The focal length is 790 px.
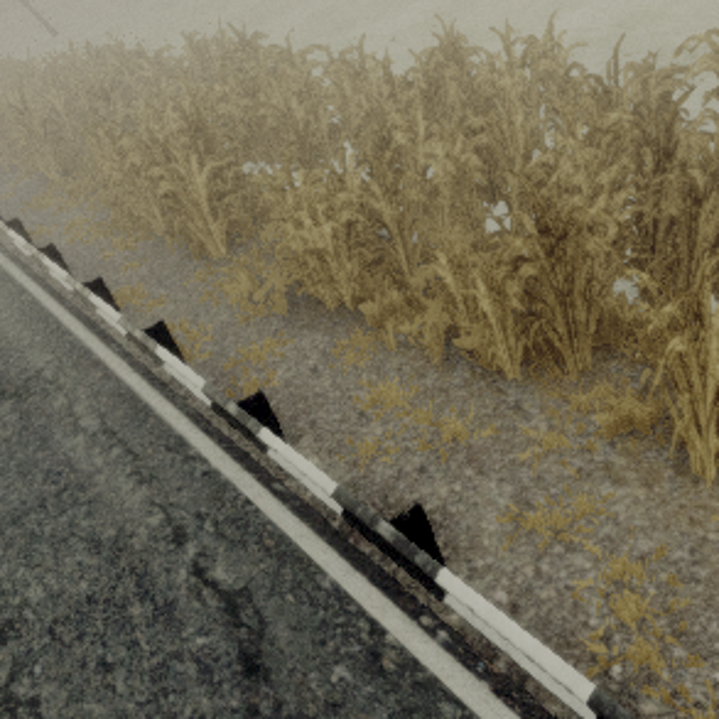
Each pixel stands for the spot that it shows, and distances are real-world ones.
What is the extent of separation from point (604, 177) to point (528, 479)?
2806 millimetres

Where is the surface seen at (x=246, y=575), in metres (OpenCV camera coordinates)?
(-0.91, 1.66, 6.11)

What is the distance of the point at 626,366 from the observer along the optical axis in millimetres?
7038

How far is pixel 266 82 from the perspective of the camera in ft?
41.0

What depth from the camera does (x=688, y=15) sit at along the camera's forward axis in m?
13.8

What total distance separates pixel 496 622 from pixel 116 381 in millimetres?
5891

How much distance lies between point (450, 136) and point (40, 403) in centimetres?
589

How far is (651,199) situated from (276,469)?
13.8ft

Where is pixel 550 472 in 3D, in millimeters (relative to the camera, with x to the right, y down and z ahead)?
(1415, 848, 6357)

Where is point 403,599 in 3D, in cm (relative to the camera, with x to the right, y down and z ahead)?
(27, 167, 568)

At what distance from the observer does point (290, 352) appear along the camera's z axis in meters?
8.63

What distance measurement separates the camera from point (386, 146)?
10.4 m

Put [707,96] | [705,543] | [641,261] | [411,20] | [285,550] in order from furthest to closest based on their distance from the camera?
[411,20]
[707,96]
[641,261]
[285,550]
[705,543]

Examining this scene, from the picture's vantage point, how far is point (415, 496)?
257 inches

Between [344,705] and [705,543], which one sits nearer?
[344,705]

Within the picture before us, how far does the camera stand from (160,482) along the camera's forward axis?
7.25 metres

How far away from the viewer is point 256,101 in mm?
12710

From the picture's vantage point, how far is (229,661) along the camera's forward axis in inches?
217

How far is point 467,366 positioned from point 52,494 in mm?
4227

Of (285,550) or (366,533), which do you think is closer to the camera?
(366,533)

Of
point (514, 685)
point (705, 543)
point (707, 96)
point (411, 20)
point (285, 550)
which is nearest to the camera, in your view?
point (514, 685)

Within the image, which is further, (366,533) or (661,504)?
(661,504)

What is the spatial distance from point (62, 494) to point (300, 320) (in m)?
3.29
